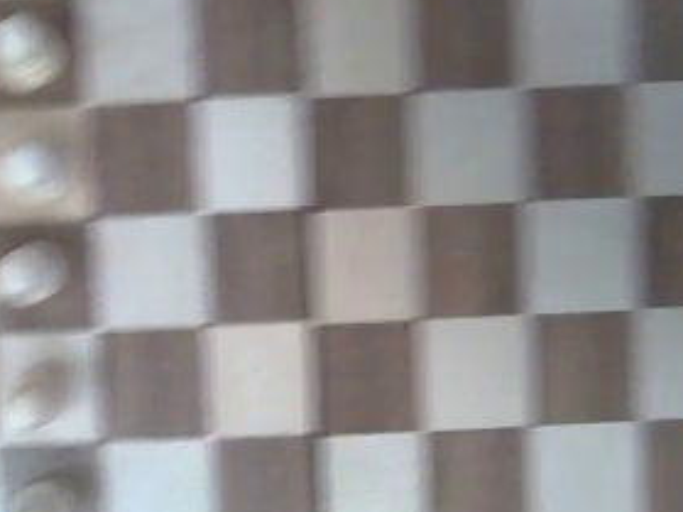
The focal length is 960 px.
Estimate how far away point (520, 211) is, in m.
0.26
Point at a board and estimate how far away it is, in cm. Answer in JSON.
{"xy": [439, 312], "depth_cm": 26.1}
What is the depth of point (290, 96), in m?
0.26
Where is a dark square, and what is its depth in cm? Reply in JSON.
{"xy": [358, 133], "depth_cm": 25.9}
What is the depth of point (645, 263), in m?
0.26
